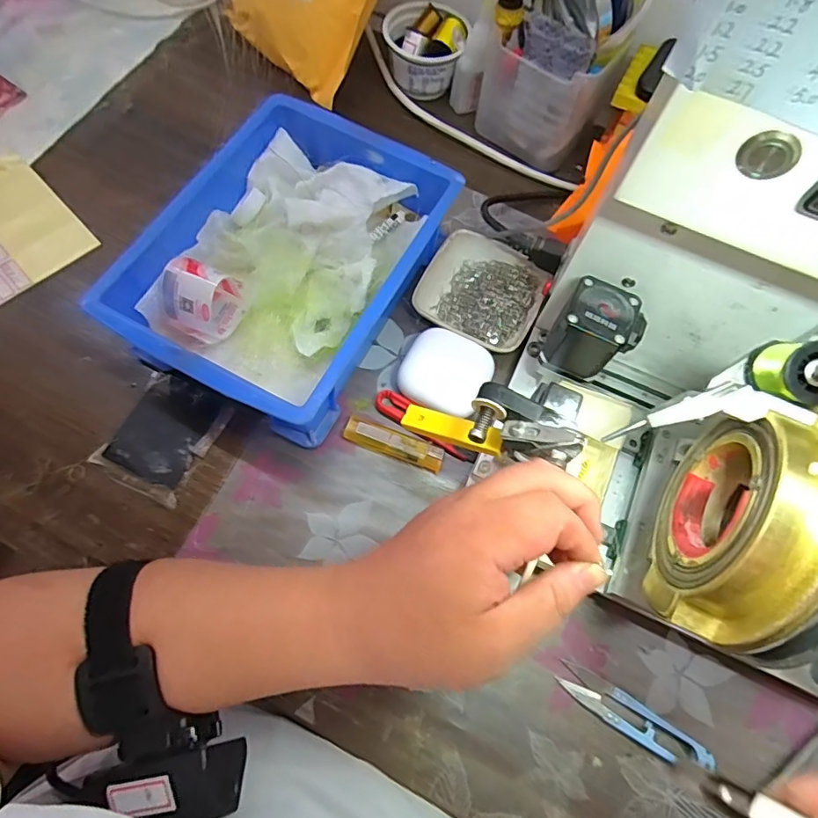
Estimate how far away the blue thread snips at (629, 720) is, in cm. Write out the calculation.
Edges: (563, 663), (714, 769)
Actual span ≈ 12.0 cm
Apparent span = sqrt((714 - 563)^2 + (769 - 663)^2) = 184 px
Focal length ≈ 520 px
Distance from the camera = focal length * actual span / apparent span = 520 * 12.0 / 184 = 33.9 cm
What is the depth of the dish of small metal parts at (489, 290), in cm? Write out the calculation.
Edges: (428, 263), (536, 317)
Actual span ≈ 10.2 cm
Apparent span = sqrt((536 - 428)^2 + (317 - 263)^2) = 121 px
Distance from the camera = focal length * actual span / apparent span = 520 * 10.2 / 121 = 43.8 cm
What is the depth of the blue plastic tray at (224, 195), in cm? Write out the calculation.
Edges: (344, 118), (194, 380)
Actual span ≈ 23.8 cm
Apparent span = sqrt((344 - 194)^2 + (380 - 118)^2) = 302 px
Distance from the camera = focal length * actual span / apparent span = 520 * 23.8 / 302 = 41.0 cm
